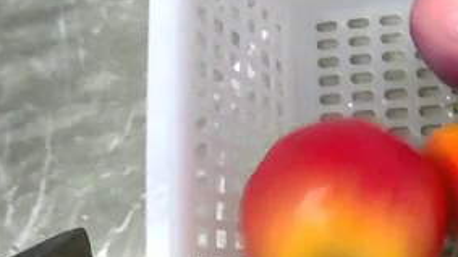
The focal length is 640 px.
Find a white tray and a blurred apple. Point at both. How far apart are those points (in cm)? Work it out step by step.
White tray: at (172, 112), depth ≈ 22.4 cm
Blurred apple: at (345, 215), depth ≈ 20.6 cm
Difference across the image ≈ 6.9 cm
Depth difference = 22.4 − 20.6 = 1.8 cm
Total distance = √(difference across the image² + depth difference²) = √(6.9² + 1.8²) = 7.1 cm
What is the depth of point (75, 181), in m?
0.333
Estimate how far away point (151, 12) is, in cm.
22.7
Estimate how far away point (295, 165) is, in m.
0.215
